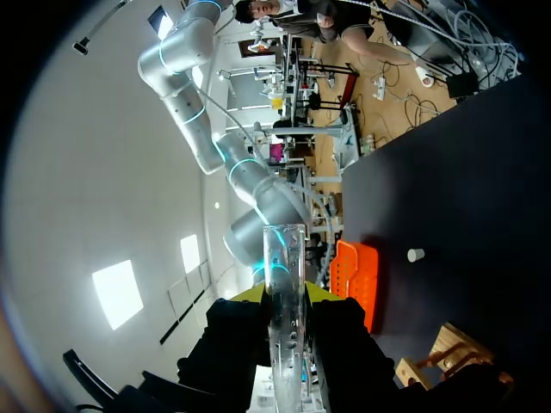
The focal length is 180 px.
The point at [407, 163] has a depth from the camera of 0.27 metres.
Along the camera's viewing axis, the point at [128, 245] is 1.44 metres out.
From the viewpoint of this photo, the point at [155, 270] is 1.87 metres away.
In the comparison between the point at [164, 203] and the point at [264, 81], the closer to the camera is the point at [164, 203].
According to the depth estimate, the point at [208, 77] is 3.48 metres from the camera.
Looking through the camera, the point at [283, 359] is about 0.09 metres away.
